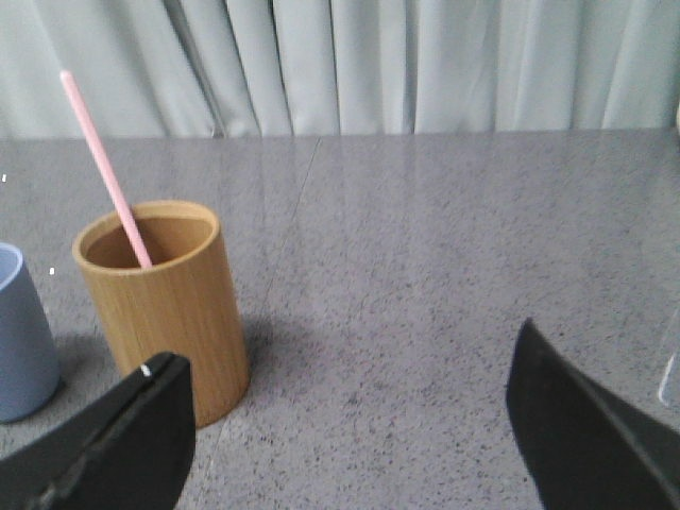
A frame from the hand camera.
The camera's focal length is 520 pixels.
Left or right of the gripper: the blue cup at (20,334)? Left.
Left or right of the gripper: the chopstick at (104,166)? Left.
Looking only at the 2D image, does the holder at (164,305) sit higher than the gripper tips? Yes.
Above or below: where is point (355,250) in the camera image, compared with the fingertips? Above.
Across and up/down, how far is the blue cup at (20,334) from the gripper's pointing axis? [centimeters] 20.3 centimeters left, 9.9 centimeters down.
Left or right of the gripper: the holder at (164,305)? Left.
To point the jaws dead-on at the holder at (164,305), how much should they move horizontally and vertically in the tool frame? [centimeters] 9.8 centimeters left, 6.2 centimeters down.
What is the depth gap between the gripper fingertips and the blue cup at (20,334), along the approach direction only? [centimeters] 19.2 centimeters.
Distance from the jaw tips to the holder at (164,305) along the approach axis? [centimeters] 15.8 centimeters.
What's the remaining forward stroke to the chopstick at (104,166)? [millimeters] 224 millimeters.
